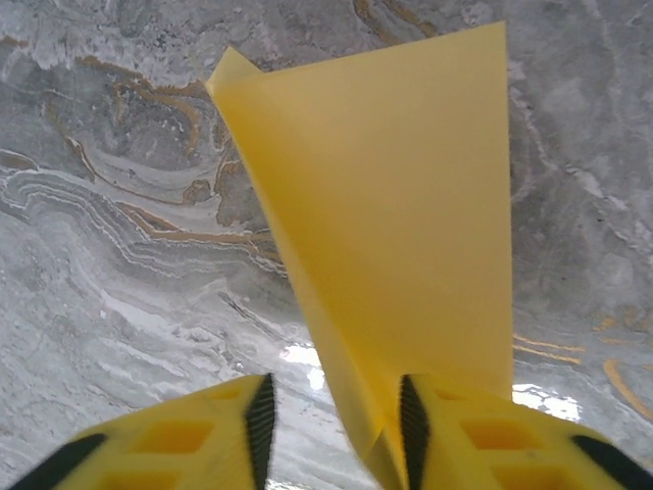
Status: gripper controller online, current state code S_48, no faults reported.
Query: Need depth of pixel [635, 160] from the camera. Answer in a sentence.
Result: Seen from the camera, pixel [635, 160] lies at a depth of 9.5 cm.
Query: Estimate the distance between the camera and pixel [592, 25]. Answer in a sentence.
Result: Seen from the camera, pixel [592, 25] lies at a depth of 9.1 cm.
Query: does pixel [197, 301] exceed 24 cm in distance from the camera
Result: No.
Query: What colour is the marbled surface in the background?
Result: Grey with white and brownish-gold veins
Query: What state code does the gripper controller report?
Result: The gripper controller reports state code S_48.
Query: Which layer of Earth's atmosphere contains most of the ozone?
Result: The stratosphere
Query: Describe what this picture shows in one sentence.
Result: A partly folded yellow sheet lies on a shiny grey marbled surface, with the two yellow and black fingers of a gripper at the bottom of the view.
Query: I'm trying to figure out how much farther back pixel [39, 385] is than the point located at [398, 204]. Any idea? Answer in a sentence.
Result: The range offset of pixel [39, 385] beyond the point located at [398, 204] is 4.3 cm.
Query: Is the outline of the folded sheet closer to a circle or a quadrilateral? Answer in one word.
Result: Quadrilateral
